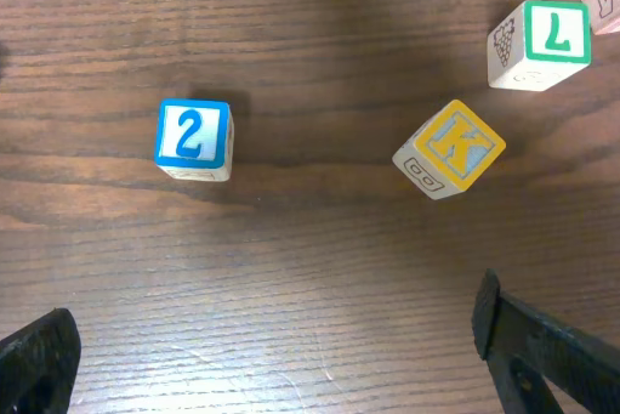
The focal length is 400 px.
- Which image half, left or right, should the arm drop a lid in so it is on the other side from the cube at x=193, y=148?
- Right.
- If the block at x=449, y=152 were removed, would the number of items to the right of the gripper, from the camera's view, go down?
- Yes.
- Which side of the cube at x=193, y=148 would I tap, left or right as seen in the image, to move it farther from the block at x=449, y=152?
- Right.
